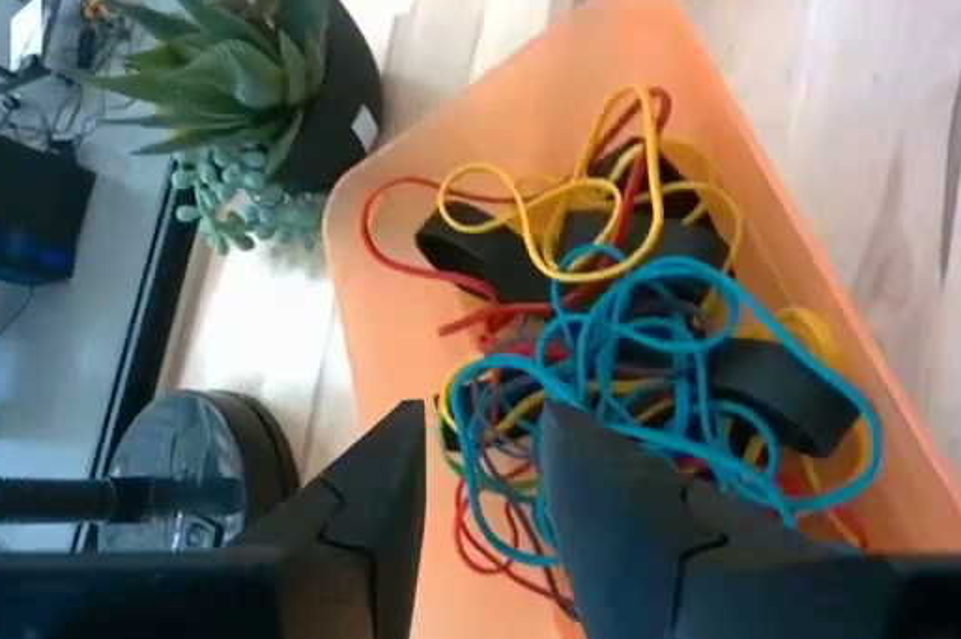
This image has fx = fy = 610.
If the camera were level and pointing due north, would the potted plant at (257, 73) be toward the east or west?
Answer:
West.
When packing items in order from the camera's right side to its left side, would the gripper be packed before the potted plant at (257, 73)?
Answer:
Yes.
